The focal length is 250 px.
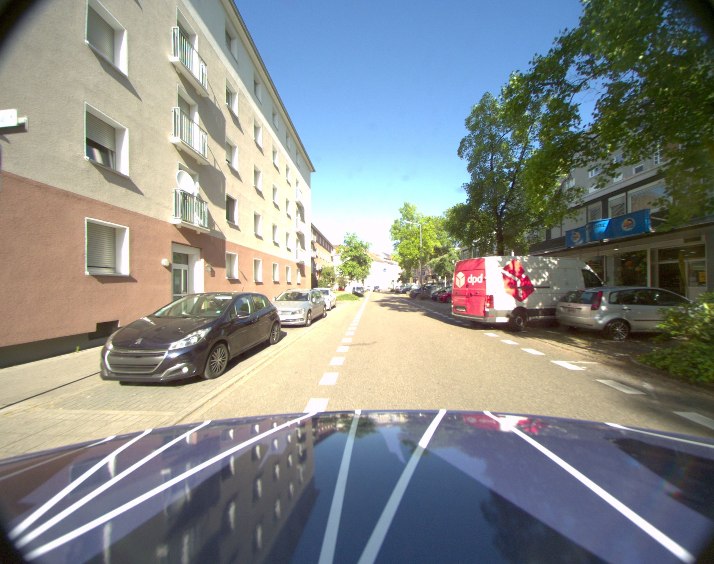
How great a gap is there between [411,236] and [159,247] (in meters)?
34.0

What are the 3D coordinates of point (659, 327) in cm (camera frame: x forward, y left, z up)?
(487, -586, -84)

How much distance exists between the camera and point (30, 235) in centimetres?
511

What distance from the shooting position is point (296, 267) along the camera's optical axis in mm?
22885

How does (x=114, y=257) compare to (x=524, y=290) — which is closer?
(x=114, y=257)

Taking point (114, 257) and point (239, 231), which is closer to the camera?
point (114, 257)

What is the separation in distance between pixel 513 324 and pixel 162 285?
38.2 ft

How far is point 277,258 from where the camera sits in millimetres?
18362

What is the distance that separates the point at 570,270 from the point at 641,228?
5648 millimetres

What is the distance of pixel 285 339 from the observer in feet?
26.6

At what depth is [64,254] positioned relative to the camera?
5.69 metres

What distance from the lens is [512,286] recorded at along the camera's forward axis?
8199 millimetres

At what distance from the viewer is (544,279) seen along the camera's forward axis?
8.65 m

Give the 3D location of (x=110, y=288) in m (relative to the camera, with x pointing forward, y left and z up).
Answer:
(6.68, 6.60, -0.10)

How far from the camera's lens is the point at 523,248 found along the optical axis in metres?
16.1

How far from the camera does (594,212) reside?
18.0m

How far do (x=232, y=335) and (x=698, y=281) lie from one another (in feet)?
61.2

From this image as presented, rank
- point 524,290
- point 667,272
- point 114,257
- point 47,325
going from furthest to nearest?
point 667,272 > point 524,290 > point 114,257 > point 47,325

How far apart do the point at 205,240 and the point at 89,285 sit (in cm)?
477

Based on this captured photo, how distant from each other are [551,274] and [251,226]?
47.4 feet

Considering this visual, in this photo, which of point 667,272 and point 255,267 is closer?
point 255,267

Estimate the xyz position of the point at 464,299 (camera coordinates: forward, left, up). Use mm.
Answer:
(8909, -3783, -532)

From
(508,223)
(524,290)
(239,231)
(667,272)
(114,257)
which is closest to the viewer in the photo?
(114,257)
